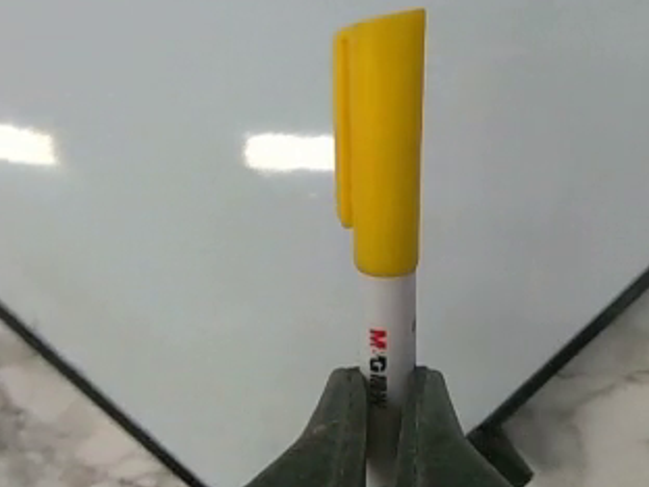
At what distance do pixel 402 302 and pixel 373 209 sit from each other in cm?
1.7

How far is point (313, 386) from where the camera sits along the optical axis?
1.017ft

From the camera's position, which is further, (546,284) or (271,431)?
(271,431)

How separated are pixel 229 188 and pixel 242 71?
0.04 m

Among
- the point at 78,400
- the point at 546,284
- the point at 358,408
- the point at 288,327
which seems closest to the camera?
the point at 358,408

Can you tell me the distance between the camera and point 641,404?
305 mm

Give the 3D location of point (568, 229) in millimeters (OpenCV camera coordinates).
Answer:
(86, -5, 280)

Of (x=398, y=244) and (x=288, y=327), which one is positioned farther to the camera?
(x=288, y=327)

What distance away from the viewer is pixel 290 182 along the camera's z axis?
11.66 inches

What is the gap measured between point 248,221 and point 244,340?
1.78 inches

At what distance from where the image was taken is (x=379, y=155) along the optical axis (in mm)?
125

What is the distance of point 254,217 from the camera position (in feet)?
0.99

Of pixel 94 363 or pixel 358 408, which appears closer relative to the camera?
pixel 358 408

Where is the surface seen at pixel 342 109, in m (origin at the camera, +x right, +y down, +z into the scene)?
(0.003, -0.021, 0.129)

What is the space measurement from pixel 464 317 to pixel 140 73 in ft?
0.47

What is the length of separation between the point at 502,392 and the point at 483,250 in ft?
0.18

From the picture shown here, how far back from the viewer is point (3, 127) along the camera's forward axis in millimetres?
313

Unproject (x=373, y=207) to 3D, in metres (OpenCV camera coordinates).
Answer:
(0.008, -0.006, 0.129)

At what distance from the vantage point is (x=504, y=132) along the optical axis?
0.28 meters

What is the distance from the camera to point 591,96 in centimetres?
27.0

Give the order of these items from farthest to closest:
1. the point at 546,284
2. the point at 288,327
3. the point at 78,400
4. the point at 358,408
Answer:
the point at 78,400 → the point at 288,327 → the point at 546,284 → the point at 358,408

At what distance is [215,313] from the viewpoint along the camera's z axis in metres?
0.31

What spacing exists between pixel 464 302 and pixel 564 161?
6.2 cm
